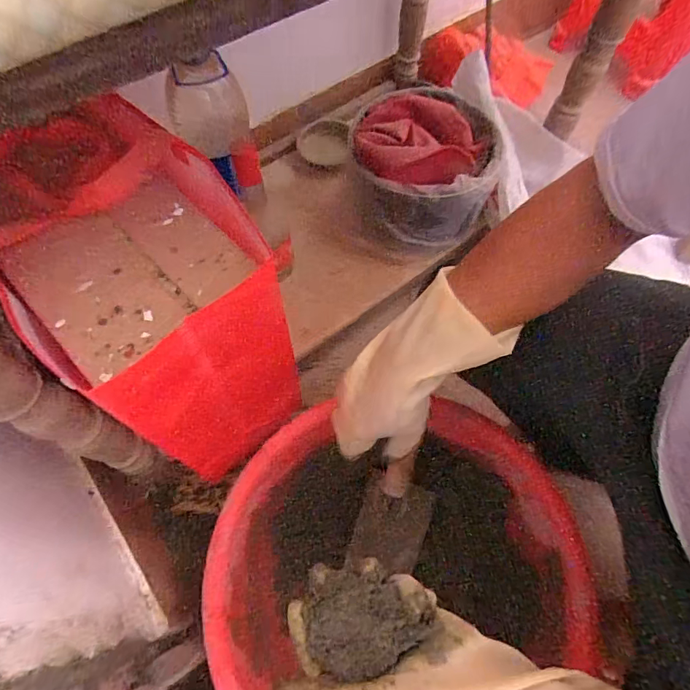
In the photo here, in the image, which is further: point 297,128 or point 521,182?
point 297,128

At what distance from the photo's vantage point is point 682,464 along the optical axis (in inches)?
13.43

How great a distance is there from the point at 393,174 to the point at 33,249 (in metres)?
0.47

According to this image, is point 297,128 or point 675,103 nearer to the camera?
point 675,103

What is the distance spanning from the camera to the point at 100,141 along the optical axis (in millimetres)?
374

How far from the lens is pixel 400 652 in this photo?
0.31m

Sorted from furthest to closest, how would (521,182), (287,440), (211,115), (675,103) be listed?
1. (211,115)
2. (521,182)
3. (287,440)
4. (675,103)

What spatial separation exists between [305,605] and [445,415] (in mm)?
352

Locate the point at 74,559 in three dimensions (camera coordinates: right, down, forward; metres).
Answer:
(-0.249, 0.198, 0.408)

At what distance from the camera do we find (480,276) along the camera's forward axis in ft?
1.42

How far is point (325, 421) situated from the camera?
23.13 inches

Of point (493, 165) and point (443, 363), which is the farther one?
point (493, 165)

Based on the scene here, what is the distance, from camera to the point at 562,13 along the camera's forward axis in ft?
3.77

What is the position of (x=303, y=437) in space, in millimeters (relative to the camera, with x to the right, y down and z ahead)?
(-54, 122, 584)

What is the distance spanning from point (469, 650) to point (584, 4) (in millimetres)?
1483

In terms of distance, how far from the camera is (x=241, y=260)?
374 mm

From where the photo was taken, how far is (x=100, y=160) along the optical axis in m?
0.38

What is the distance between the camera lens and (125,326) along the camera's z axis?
0.34m

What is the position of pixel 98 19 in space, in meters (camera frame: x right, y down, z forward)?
(-0.105, -0.138, 0.188)

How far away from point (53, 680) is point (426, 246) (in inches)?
26.52

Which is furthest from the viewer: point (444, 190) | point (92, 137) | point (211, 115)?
point (211, 115)

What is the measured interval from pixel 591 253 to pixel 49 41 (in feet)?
1.34

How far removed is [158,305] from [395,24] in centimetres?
81.7
